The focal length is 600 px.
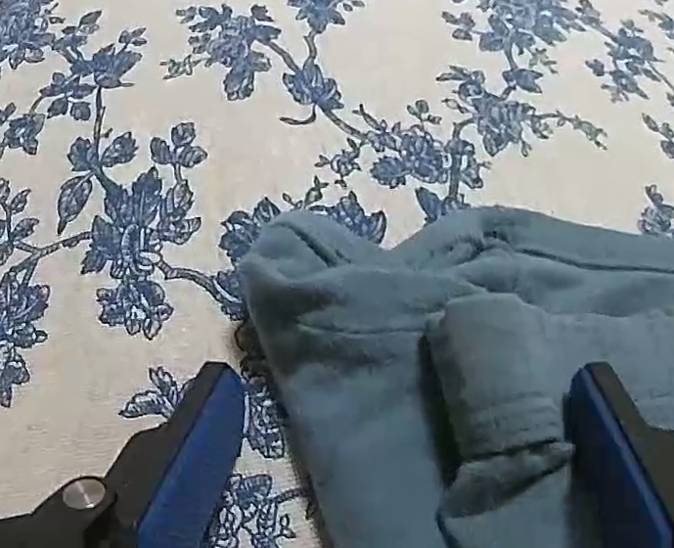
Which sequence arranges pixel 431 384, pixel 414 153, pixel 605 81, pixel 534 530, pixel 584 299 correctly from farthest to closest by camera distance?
pixel 605 81 → pixel 414 153 → pixel 584 299 → pixel 431 384 → pixel 534 530

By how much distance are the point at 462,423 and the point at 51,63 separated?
185 millimetres

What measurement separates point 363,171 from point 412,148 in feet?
0.066

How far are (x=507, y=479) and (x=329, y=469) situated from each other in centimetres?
3.5

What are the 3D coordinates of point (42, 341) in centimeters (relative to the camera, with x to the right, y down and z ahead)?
(-7.2, 1.7, 13.6)

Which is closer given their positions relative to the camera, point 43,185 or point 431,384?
point 431,384

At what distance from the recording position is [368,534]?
0.109 metres

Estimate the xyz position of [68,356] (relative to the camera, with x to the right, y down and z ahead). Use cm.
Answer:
(-6.4, 2.0, 13.4)

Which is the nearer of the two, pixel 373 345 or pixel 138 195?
pixel 373 345

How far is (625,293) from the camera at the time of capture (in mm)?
152

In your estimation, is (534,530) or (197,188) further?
(197,188)

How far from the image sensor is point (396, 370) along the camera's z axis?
0.125m

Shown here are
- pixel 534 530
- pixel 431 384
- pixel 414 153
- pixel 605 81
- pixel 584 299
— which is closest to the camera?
pixel 534 530

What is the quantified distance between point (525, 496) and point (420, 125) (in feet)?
0.420

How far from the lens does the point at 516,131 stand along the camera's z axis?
198mm

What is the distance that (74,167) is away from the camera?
167 millimetres

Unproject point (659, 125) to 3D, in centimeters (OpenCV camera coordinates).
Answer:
(12.9, -5.9, 21.4)

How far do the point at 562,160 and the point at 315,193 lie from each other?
0.283ft

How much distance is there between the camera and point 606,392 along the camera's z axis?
0.324ft

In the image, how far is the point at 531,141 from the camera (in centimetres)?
19.6

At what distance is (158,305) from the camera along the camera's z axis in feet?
0.478

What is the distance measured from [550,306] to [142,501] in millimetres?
109

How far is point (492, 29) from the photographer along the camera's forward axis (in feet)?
0.775
